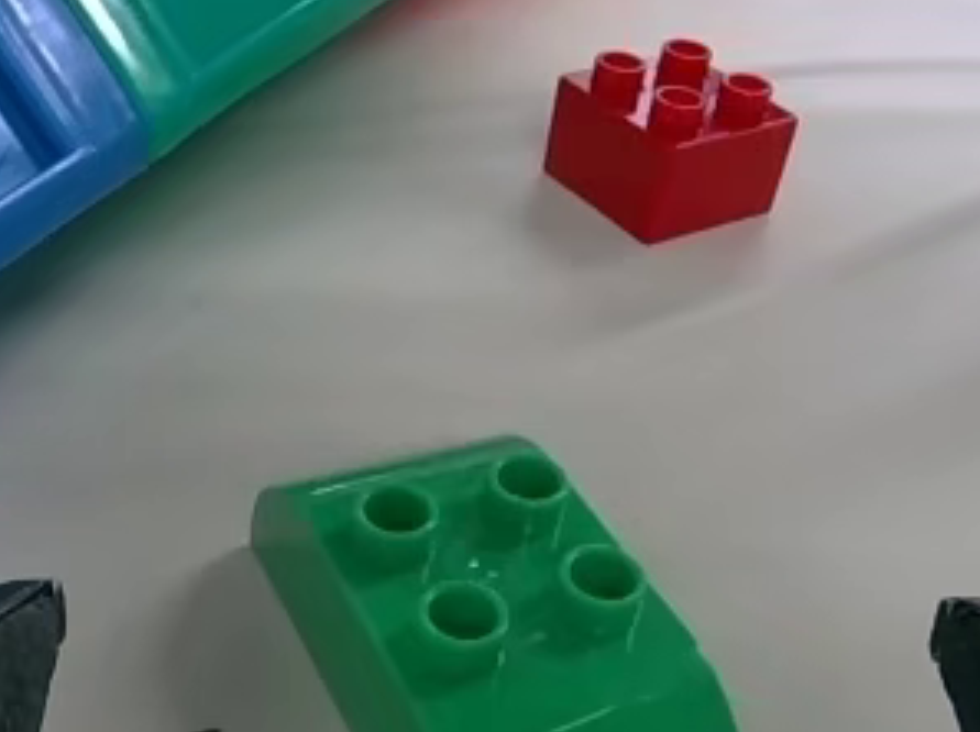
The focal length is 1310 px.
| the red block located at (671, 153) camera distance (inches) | 8 |
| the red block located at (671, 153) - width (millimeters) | 42 |
